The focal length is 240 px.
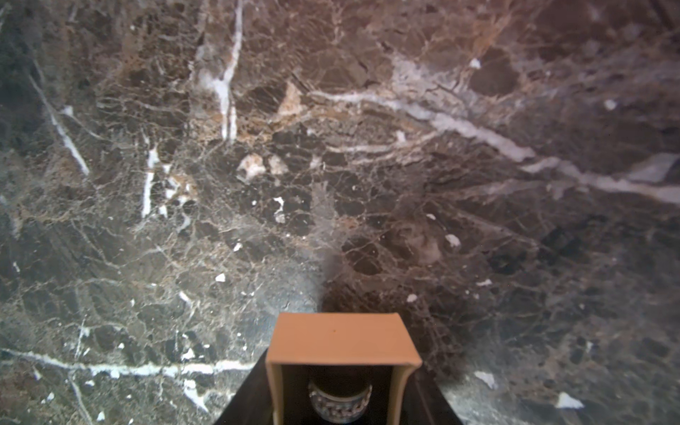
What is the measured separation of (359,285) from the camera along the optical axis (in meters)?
0.11

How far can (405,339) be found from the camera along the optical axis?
83 mm

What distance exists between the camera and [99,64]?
147mm

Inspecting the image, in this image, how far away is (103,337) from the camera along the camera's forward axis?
161 mm

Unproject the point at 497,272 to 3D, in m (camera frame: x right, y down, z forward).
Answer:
(0.064, 0.020, 0.095)

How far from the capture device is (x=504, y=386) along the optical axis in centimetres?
9.7

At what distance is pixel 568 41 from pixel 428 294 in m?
0.10

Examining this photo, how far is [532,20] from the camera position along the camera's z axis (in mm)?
87

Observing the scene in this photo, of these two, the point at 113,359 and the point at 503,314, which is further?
the point at 113,359

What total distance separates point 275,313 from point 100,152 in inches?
5.86

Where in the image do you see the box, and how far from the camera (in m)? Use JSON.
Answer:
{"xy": [338, 337], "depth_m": 0.082}

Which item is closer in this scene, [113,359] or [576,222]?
[576,222]

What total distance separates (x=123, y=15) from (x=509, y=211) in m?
0.23

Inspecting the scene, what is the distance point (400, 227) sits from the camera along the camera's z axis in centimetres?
10.4

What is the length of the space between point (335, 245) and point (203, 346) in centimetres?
9.9

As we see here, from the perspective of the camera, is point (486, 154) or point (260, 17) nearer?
point (486, 154)

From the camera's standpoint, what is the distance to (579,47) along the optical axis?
8.4 cm

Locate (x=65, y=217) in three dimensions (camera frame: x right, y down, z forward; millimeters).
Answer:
(-188, -1, 165)
